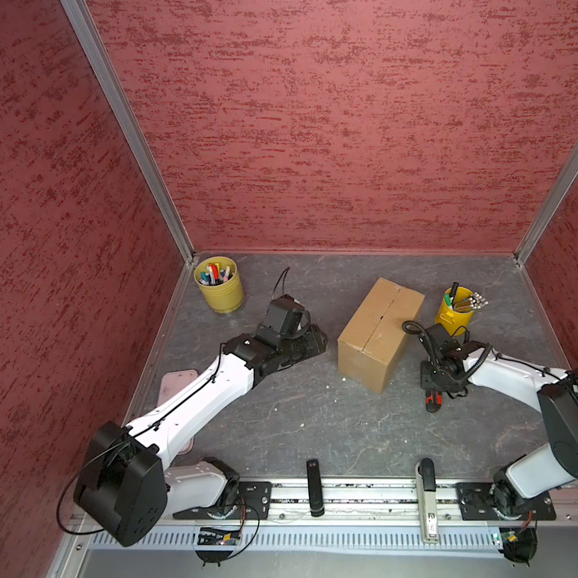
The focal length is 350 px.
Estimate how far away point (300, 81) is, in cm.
82.0
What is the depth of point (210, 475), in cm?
61.9
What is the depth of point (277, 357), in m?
0.613
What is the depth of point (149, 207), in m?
1.032
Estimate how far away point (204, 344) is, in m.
1.008
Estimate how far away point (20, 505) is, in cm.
61.9
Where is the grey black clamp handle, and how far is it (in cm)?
(425, 468), 75.0 cm
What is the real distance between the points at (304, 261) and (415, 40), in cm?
69.8
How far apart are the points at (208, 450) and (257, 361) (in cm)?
41.2
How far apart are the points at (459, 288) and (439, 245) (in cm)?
29.9
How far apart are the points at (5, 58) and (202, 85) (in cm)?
35.2
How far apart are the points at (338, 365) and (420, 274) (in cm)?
45.5
